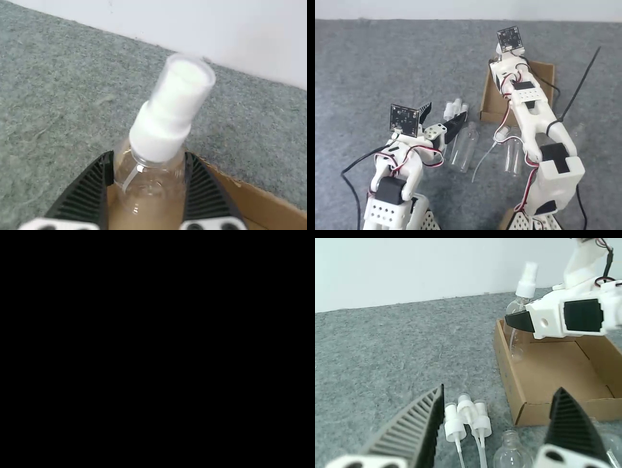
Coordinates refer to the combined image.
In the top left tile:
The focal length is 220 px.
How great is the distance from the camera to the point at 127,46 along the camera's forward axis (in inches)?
15.55

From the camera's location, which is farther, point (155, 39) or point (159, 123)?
point (155, 39)

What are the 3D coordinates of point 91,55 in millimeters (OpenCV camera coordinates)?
(-112, -101, 369)

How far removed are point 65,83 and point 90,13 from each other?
158 mm

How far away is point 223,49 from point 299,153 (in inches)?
8.27

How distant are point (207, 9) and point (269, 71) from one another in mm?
163

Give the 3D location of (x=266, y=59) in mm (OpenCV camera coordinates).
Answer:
(193, -99, 385)

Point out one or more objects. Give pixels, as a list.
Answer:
- capped clear plastic bottle (150,192)

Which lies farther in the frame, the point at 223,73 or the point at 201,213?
the point at 223,73

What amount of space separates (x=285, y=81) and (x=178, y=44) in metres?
0.213

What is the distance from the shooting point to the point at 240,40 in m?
0.370

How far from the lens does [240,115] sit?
1.124 feet

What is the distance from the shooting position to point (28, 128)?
27.3 centimetres

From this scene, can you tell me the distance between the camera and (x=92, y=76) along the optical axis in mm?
343

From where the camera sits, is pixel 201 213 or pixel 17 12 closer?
pixel 201 213

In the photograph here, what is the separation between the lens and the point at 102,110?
1.014 ft

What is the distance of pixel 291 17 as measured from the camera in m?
0.325

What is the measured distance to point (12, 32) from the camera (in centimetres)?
36.9
